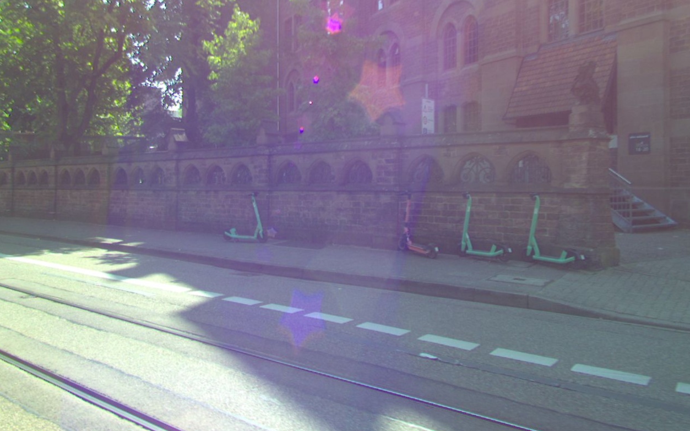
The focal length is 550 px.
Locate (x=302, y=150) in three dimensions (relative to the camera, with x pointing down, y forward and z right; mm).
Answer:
(-1475, 12650, -1011)

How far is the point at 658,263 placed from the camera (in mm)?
9665

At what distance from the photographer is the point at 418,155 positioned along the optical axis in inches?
437

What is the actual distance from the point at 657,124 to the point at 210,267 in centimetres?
1313

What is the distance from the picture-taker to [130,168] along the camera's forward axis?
16.5 meters

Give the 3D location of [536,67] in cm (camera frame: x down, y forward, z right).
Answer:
(-503, 1973, 655)

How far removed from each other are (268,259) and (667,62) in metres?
13.0

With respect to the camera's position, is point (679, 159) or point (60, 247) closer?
point (60, 247)

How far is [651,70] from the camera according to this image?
1653 cm

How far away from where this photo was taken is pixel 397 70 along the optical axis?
88.9 ft

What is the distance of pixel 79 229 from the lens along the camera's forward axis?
16550 millimetres

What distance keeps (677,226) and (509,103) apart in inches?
266

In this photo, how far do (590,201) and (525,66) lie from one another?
40.3 ft

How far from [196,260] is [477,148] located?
19.2 ft

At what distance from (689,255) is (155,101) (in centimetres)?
2511

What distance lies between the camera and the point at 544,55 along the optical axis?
1961cm

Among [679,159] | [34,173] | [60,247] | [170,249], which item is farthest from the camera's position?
[34,173]

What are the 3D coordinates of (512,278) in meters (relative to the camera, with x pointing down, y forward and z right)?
(0.88, 8.53, 2.42)

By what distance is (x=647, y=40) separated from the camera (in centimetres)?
1654

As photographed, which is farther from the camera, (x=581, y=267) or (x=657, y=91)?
(x=657, y=91)

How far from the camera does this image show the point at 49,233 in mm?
15778

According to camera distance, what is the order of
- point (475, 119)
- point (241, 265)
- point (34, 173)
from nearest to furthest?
1. point (241, 265)
2. point (34, 173)
3. point (475, 119)

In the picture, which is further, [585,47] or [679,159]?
[585,47]
